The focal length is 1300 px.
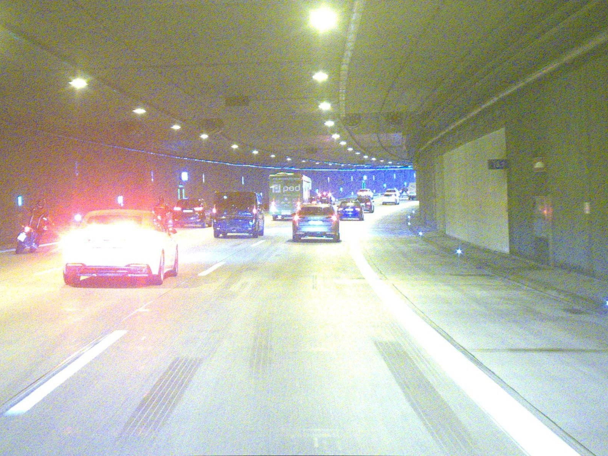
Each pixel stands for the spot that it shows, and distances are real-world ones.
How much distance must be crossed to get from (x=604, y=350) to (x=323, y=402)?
16.1 ft

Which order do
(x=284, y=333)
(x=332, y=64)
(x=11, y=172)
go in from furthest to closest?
(x=11, y=172)
(x=332, y=64)
(x=284, y=333)

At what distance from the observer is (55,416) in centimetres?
934

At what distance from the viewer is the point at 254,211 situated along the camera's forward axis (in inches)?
2081

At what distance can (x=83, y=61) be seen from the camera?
31.8 metres

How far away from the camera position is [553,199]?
93.4 ft

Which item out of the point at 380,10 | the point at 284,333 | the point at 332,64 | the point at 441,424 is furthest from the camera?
the point at 332,64

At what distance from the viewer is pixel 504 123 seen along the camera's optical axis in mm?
36067

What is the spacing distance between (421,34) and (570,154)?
181 inches

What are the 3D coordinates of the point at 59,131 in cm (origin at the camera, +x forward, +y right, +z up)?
(5191, -978, 383)

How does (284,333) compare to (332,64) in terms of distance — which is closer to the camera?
(284,333)

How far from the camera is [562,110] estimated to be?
88.3 ft

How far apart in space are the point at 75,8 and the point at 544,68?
1115 cm

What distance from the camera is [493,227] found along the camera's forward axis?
128 ft

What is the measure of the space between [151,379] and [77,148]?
4601 centimetres

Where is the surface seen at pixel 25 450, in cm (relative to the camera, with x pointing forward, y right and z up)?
(798, -171, -136)

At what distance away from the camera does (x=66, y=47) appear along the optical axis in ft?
94.6

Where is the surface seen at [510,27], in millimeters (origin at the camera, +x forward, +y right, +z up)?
(27134, 4295, 4134)

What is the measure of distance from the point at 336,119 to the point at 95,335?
42360 millimetres

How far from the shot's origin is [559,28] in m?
23.8

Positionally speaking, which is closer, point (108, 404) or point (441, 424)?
point (441, 424)

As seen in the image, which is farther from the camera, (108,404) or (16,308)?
(16,308)

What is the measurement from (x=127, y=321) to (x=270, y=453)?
29.1 feet
